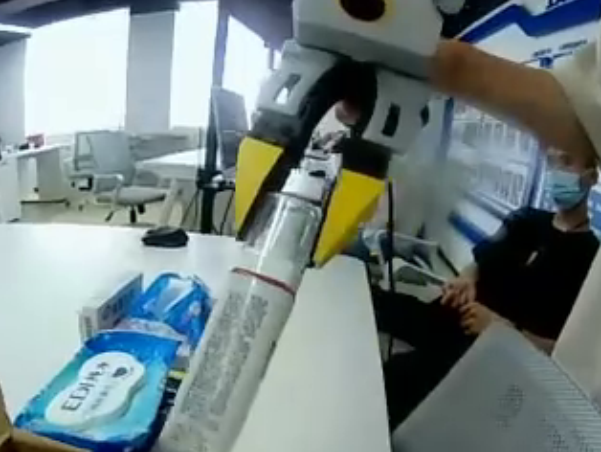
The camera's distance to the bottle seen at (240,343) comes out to 15 centimetres.
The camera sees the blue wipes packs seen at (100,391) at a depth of 29 centimetres.
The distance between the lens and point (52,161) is 388 centimetres.
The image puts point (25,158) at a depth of 365 centimetres.
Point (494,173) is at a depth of 264 centimetres.
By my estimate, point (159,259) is 72 centimetres from the camera.
